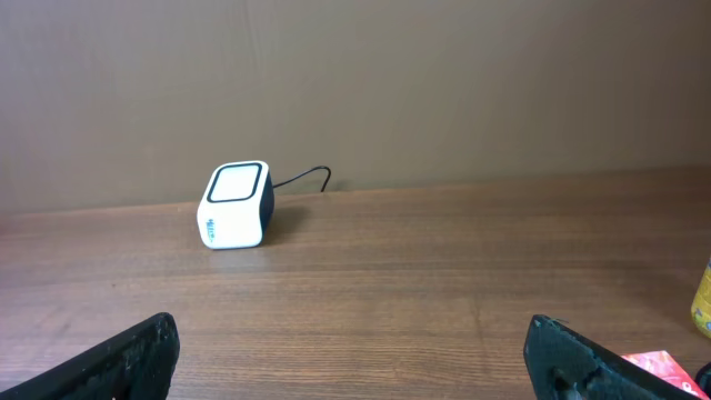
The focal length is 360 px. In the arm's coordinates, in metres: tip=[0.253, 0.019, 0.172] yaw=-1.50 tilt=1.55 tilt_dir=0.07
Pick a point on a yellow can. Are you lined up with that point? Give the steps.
Yellow can: at (702, 299)
Going straight down, the gripper lands: below the picture
Offset right in the picture ~ 0.272 m
Offset up in the picture ~ 0.162 m
Picture right, in the arm's axes = (cos(yaw), sin(yaw)) = (cos(-1.50), sin(-1.50)) = (0.071, -0.997)
Picture up, in the arm's axes = (-sin(yaw), cos(yaw)) = (0.997, 0.071)
Move = offset right * picture right + offset up * picture up = 0.272 * (0.071, -0.997) + 0.162 * (0.997, 0.071) = (0.181, -0.260) m
New position = tip + move = (0.253, 0.019) + (0.181, -0.260) = (0.434, -0.241) m
Length of the move = sqrt(0.181**2 + (-0.260)**2) = 0.317 m
Lined up (within 0.02 m)? 0.317 >= 0.02, so no
